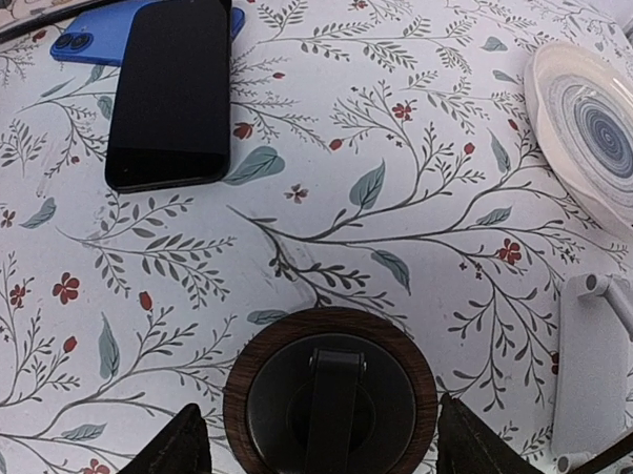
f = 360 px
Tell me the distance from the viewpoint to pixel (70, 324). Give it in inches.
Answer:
5.9 inches
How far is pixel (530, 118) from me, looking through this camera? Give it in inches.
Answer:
8.0 inches
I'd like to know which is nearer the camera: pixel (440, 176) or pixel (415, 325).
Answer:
pixel (415, 325)
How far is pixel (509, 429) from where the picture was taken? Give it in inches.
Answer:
6.0 inches
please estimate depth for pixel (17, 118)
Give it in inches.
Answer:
7.2 inches
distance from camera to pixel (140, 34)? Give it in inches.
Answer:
7.6 inches
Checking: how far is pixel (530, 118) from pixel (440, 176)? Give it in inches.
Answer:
3.4 inches
